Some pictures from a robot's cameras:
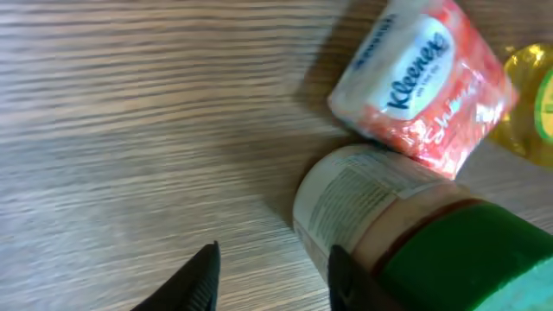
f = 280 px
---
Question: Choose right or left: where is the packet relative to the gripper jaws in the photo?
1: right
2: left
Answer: 1

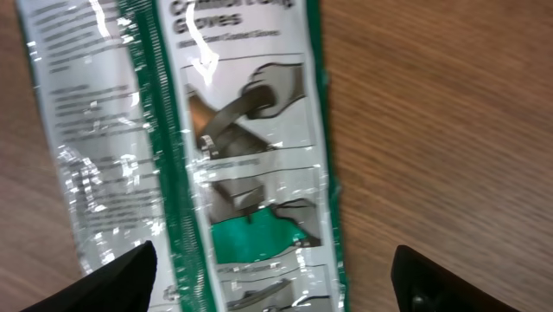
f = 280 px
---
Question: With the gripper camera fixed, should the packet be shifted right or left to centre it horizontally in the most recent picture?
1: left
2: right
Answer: 2

